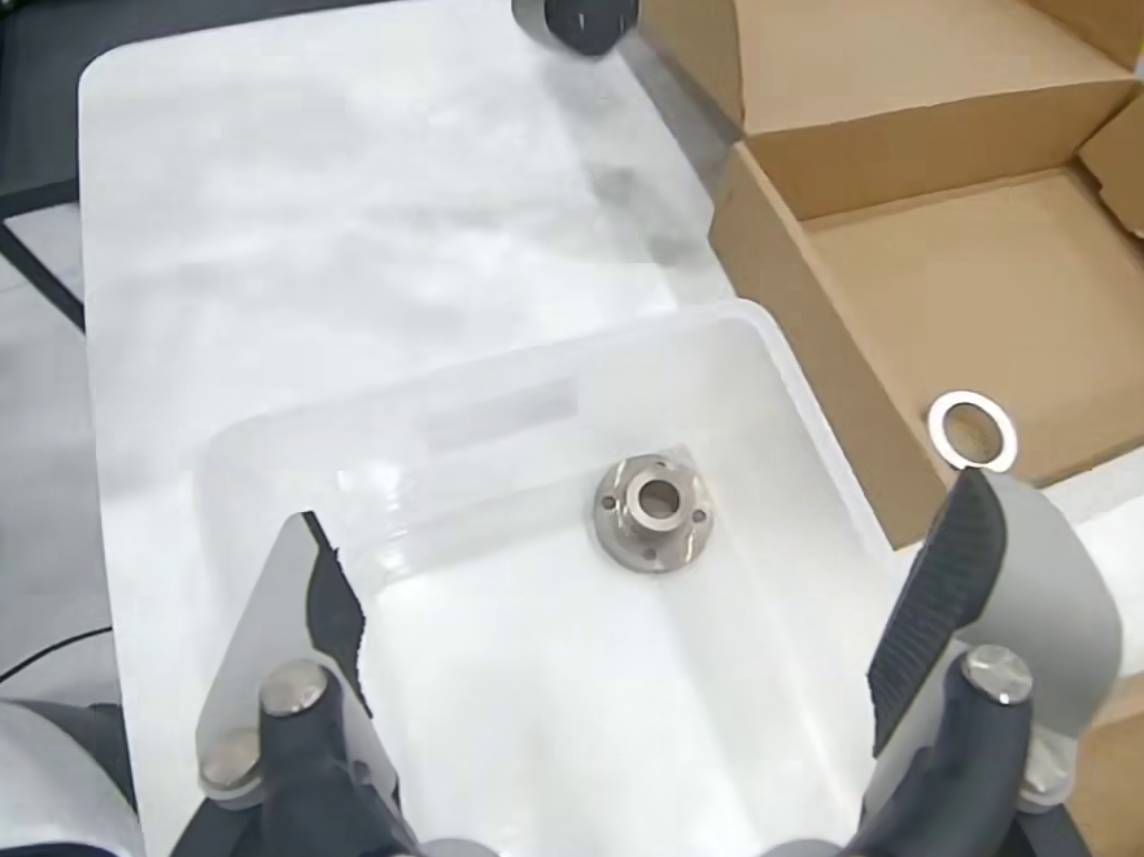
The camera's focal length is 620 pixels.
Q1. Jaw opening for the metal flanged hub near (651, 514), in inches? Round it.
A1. ~2 in.

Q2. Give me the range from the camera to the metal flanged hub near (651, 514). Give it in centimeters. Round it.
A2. ~29 cm.

